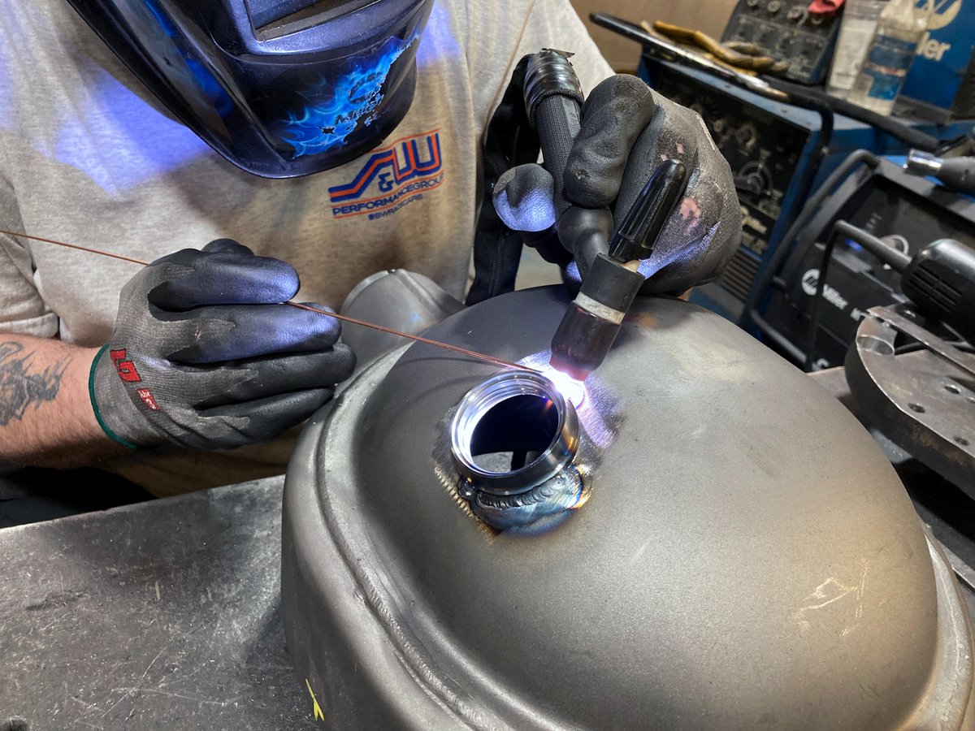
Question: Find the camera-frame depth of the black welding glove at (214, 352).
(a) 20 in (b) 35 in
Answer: (a) 20 in

